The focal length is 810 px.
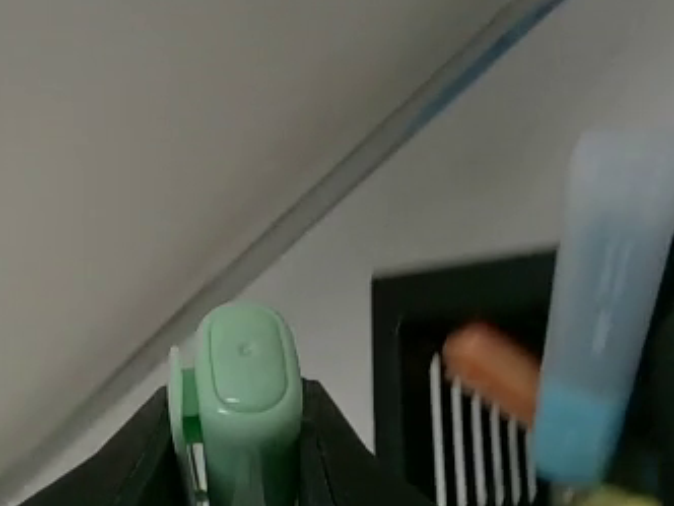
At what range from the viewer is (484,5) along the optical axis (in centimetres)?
40.0

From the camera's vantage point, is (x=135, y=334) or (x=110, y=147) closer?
(x=110, y=147)

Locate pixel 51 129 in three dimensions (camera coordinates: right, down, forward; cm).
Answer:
(-12.6, -5.5, 34.7)

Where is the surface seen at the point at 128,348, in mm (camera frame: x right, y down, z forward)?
(-144, 66, 544)

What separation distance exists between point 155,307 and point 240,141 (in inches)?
6.10

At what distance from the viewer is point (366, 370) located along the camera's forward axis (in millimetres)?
417

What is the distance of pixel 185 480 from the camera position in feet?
0.418

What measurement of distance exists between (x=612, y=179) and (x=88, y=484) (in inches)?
5.25

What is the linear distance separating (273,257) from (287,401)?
0.354 metres

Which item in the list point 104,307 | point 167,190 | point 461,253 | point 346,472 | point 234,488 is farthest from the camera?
point 104,307

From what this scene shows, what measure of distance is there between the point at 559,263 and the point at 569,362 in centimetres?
3.0

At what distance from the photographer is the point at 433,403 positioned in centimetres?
25.8

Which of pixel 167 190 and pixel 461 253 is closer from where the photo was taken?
pixel 461 253

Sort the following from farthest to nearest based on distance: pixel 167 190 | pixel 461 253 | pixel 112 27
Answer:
pixel 167 190 → pixel 461 253 → pixel 112 27

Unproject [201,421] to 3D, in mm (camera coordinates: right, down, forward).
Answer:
(-21, 26, 120)

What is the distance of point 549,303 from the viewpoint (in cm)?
22.1

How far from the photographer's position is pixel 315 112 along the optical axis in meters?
0.417

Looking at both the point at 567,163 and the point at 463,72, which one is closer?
the point at 567,163

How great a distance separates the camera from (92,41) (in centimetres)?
31.7

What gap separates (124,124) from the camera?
1.196ft

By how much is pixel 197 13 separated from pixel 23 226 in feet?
0.479

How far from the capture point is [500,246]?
0.378 metres

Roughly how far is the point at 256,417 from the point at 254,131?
304mm
